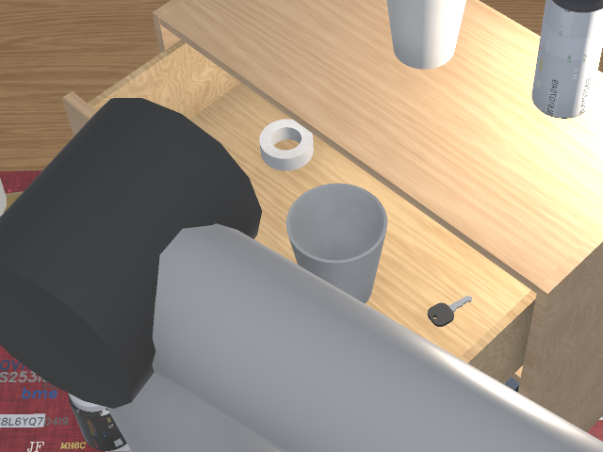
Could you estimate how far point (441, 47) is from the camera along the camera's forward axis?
1085 millimetres

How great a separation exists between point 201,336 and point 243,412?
0.041 meters

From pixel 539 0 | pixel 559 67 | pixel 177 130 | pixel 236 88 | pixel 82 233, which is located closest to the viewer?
pixel 82 233

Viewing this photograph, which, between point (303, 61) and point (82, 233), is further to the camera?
point (303, 61)

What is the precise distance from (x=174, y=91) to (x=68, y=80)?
1788mm

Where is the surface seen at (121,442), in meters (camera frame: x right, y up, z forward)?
(-0.207, -0.248, 1.354)

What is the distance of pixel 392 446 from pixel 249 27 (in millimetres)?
706

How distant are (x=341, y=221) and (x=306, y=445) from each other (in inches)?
22.99

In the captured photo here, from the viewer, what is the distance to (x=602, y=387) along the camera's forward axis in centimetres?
128.0

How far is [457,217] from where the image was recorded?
99.7 cm

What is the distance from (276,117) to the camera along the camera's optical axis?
4.168 ft

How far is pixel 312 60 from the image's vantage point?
44.17 inches

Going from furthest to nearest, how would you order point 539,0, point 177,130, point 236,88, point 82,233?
point 539,0
point 236,88
point 177,130
point 82,233

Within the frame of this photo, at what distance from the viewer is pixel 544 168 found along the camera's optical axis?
102.7 cm

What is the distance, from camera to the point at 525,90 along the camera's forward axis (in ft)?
3.557

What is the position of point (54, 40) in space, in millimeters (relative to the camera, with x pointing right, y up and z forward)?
(-635, 475, 3037)

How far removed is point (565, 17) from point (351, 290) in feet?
0.998

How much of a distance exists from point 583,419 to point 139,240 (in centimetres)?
88.1

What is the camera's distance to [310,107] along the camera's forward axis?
1084 millimetres

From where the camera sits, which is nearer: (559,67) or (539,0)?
(559,67)

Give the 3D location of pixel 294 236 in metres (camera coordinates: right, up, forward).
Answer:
(-0.006, -0.010, 1.071)

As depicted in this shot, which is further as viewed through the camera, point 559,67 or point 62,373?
point 559,67

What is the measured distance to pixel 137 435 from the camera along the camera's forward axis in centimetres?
64.0
